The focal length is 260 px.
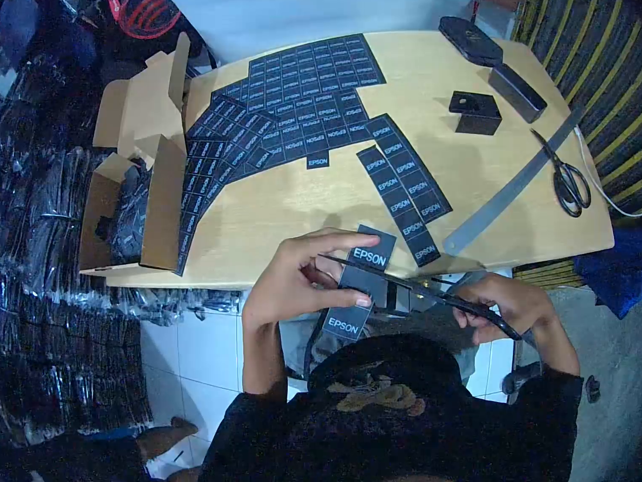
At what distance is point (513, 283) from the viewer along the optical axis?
22.3cm

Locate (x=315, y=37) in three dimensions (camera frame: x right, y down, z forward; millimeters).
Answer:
(-7, -512, 504)

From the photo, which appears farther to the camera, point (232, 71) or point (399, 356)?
point (232, 71)

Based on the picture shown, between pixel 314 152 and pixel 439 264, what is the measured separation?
0.900 ft

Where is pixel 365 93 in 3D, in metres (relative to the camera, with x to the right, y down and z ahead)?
(0.089, -0.283, 0.440)

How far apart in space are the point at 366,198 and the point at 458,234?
15.2 cm

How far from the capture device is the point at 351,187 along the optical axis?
405mm

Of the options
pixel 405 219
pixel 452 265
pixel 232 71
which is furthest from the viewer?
pixel 232 71

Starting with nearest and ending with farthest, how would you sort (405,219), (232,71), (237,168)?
(405,219) → (237,168) → (232,71)

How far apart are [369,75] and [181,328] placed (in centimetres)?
139.5

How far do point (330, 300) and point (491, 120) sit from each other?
1.275ft

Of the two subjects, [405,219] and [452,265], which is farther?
[405,219]

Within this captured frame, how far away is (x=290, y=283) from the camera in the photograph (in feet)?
0.789

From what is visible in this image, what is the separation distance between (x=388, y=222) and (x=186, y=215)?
1.228ft

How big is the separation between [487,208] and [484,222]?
0.084 feet

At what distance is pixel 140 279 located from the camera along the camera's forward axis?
0.463 metres

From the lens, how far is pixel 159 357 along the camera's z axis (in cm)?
120.8

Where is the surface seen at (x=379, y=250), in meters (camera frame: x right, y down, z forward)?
(0.057, 0.009, 0.249)

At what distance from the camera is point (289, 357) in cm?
55.3

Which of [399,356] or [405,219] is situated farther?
[399,356]

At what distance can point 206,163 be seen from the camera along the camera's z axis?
0.481 metres

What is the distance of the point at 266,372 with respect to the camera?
0.976 feet

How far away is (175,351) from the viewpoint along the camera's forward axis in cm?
118.8
